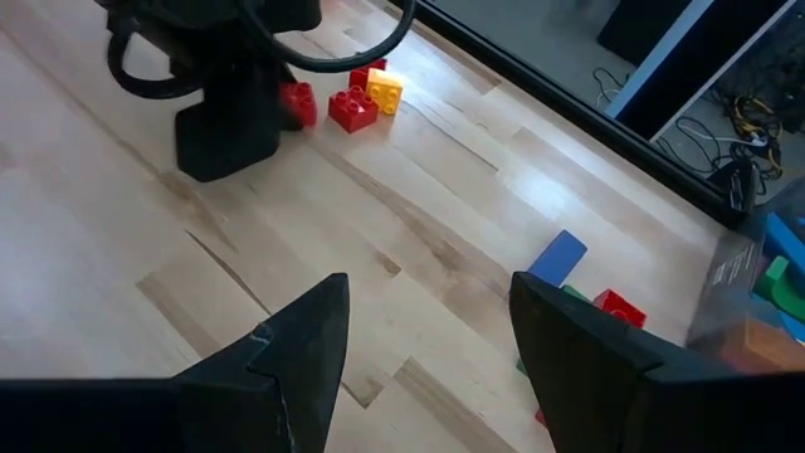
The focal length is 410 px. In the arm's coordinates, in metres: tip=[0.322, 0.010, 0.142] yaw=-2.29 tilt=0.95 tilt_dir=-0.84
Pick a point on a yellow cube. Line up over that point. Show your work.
Yellow cube: pixel (384, 87)
Where the gripper would land: (371, 402)
Offset right in the picture ~ -0.003 m
Offset up in the picture ~ 0.255 m
Picture right, in the arm's axes = (cos(yaw), sin(yaw)) = (cos(-2.29), sin(-2.29)) = (-0.659, -0.752)
Picture up, in the arm's axes = (-sin(yaw), cos(yaw)) = (0.752, -0.659)
Move = offset right * picture right + offset up * picture up = -0.003 * (-0.659, -0.752) + 0.255 * (0.752, -0.659) = (0.194, -0.166) m
New position = tip + move = (0.322, 0.010) + (0.194, -0.166) = (0.516, -0.156) m
Length of the move = sqrt(0.194**2 + (-0.166)**2) = 0.255 m
Lined up to begin with (within 0.02 m)? 0.255 >= 0.02, so no
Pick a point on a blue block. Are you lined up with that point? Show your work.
Blue block: pixel (551, 268)
Where the gripper would land: (371, 402)
Offset right in the picture ~ 0.130 m
Offset up in the picture ~ 0.097 m
Picture right, in the arm's axes = (cos(yaw), sin(yaw)) = (cos(-2.29), sin(-2.29)) = (-0.659, -0.752)
Picture up, in the arm's axes = (-sin(yaw), cos(yaw)) = (0.752, -0.659)
Move = offset right * picture right + offset up * picture up = 0.130 * (-0.659, -0.752) + 0.097 * (0.752, -0.659) = (-0.013, -0.162) m
New position = tip + move = (0.322, 0.010) + (-0.013, -0.162) = (0.309, -0.152) m
Length of the move = sqrt((-0.013)**2 + (-0.162)**2) = 0.163 m
Lined up (within 0.02 m)? 0.163 >= 0.02, so no
